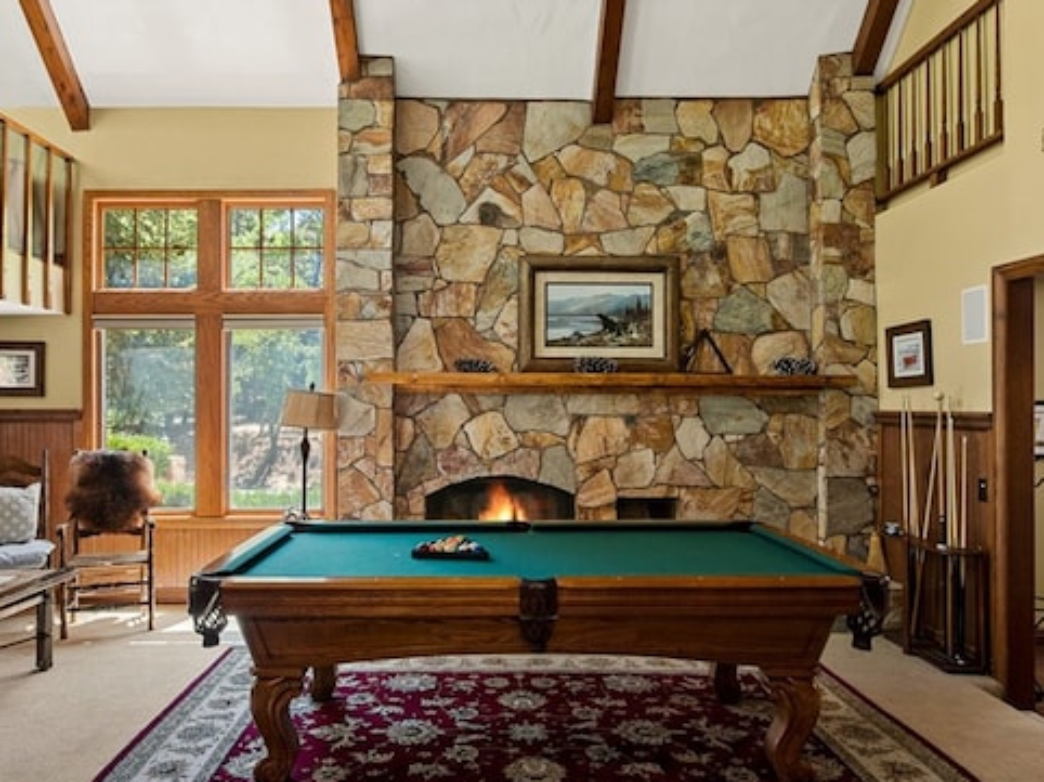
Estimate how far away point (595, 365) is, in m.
5.762
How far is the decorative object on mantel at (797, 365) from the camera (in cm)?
579.3
